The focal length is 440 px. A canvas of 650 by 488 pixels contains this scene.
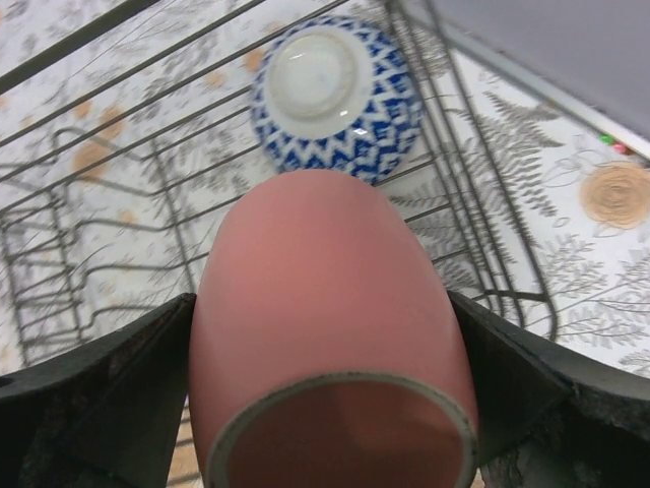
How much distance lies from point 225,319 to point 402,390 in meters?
0.040

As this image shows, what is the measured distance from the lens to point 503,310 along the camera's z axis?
28.2 centimetres

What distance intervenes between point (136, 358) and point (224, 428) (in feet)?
0.101

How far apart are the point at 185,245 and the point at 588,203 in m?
0.290

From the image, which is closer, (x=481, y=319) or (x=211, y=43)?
(x=481, y=319)

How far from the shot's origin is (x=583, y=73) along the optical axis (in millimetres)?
282

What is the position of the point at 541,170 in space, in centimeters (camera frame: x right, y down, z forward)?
(14.0, -4.8, 28.4)

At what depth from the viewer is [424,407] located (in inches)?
3.43

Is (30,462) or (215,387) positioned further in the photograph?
(215,387)

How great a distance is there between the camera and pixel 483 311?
119 millimetres

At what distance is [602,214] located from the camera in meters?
0.271

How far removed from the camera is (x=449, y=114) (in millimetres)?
304

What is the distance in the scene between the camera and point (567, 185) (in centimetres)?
27.9

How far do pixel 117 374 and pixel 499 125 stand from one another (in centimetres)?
28.0

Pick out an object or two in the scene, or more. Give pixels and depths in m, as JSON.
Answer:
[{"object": "pink mug", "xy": [330, 264], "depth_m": 0.099}]

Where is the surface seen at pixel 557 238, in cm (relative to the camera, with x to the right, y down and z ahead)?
(14.7, -0.3, 27.7)

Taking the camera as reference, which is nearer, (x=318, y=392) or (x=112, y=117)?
(x=318, y=392)

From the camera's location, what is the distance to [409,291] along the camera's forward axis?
0.325ft
